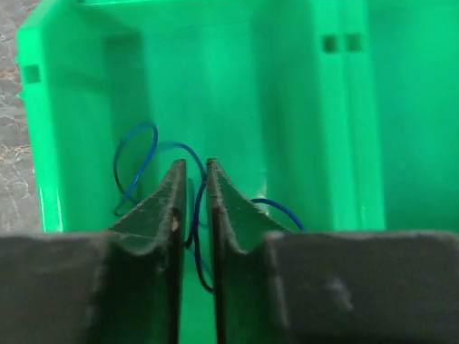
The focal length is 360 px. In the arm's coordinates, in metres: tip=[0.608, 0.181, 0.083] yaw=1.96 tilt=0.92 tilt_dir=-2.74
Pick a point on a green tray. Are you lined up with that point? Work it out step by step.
Green tray: at (327, 72)
Going straight down, the gripper lands at: (197, 161)
Error right in the picture ≈ 0.049 m
Error up in the picture ≈ 0.037 m
Picture right, in the arm's axes = (cos(yaw), sin(yaw)) = (cos(1.96), sin(1.96)) = (-0.379, 0.925)
Picture up, in the arm's axes = (-sin(yaw), cos(yaw)) = (-0.925, -0.379)
Move = error right * picture right + error up * picture up = 0.049 * (-0.379, 0.925) + 0.037 * (-0.925, -0.379) = (-0.053, 0.031) m
Goal = tip + move = (0.608, 0.181) + (-0.053, 0.031) = (0.555, 0.212) m
Distance to move = sqrt((-0.053)^2 + 0.031^2) = 0.061 m
Lined up (within 0.02 m)? 0.061 >= 0.02, so no
